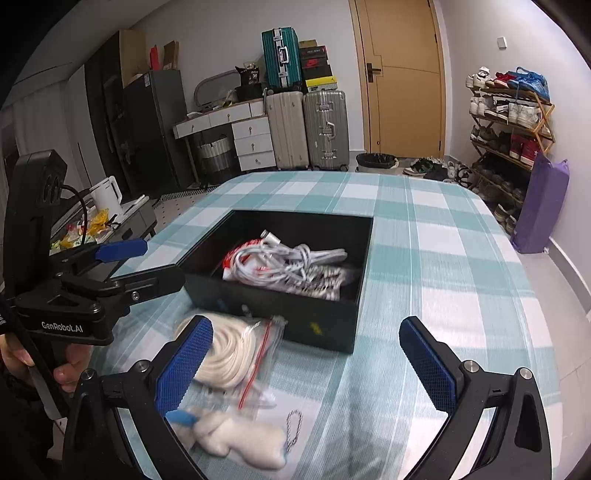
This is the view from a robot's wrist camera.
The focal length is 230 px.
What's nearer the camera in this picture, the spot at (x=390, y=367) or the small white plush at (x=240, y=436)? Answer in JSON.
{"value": "small white plush at (x=240, y=436)"}

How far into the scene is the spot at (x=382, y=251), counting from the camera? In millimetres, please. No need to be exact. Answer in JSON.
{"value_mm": 297}

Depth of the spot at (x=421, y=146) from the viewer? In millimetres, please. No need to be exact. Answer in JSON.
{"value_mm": 2059}

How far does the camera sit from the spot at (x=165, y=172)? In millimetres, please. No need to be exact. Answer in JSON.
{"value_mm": 1937}

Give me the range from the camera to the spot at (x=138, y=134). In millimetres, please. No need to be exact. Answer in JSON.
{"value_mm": 1658}

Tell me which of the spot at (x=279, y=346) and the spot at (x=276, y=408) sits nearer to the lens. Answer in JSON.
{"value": "spot at (x=276, y=408)"}

